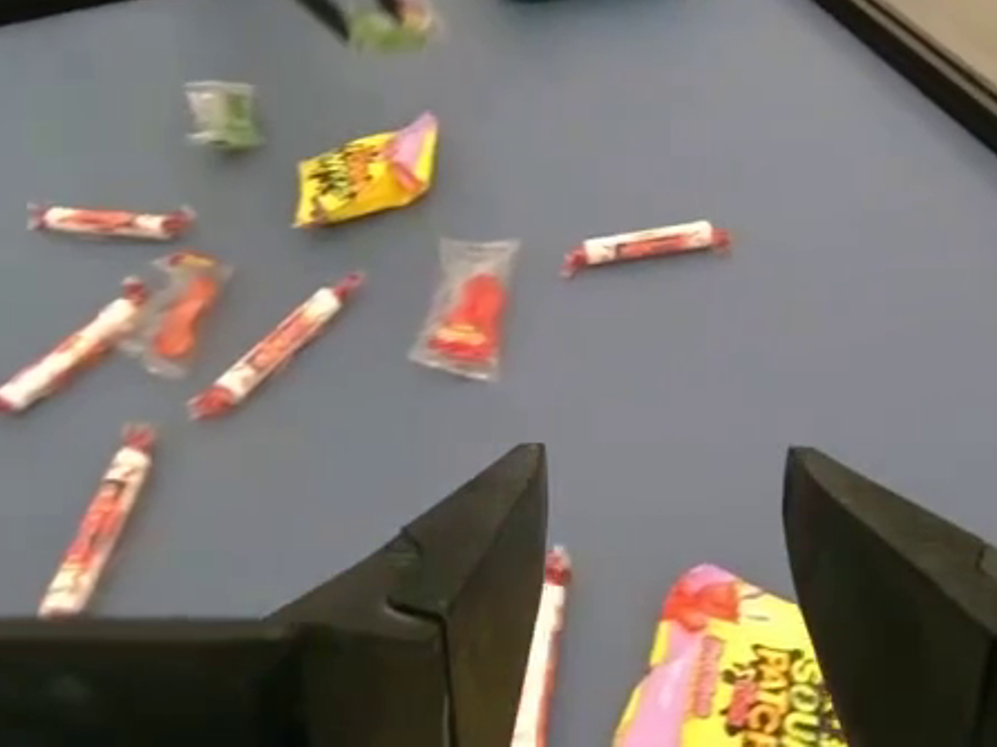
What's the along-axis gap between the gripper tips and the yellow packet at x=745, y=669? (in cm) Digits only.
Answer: 8.7
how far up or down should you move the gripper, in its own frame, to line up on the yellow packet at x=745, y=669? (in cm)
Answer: down 12.4
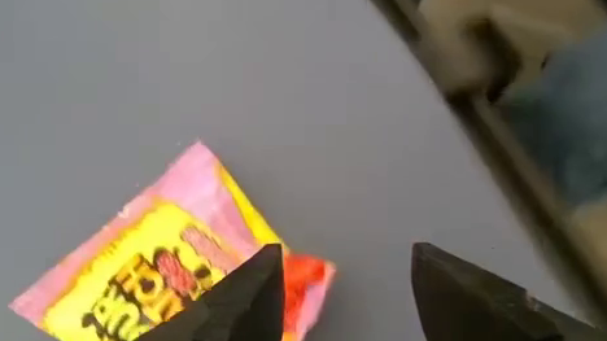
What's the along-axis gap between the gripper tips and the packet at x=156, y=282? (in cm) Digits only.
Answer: 1.2
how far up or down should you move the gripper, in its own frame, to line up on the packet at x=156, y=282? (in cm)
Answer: down 1.1
